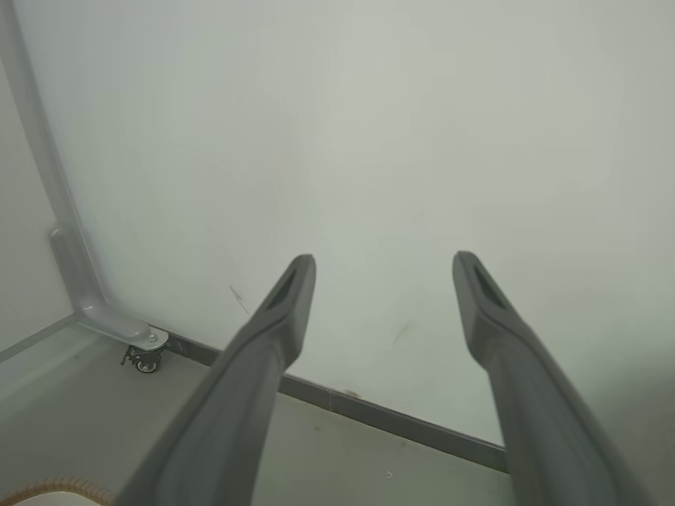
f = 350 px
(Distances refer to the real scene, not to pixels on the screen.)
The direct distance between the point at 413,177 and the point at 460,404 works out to 11 in.
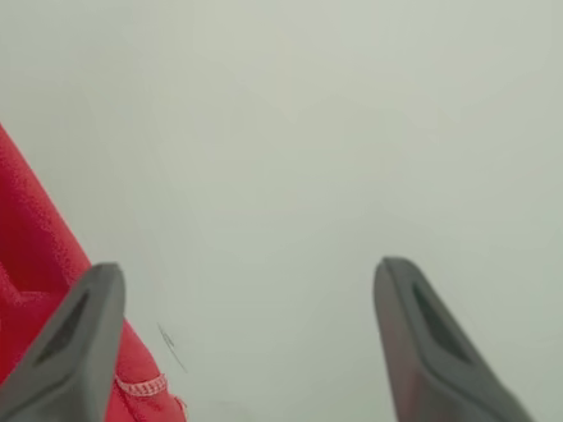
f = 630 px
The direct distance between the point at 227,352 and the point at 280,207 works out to 5 in.
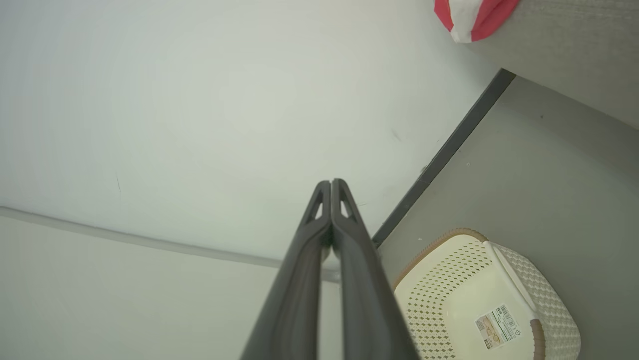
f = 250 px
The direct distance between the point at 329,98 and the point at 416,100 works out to 8 in.
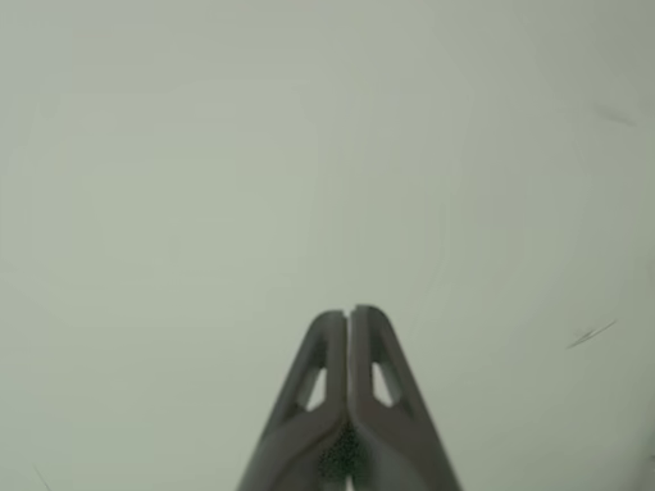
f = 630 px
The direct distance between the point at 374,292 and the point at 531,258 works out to 6 in.
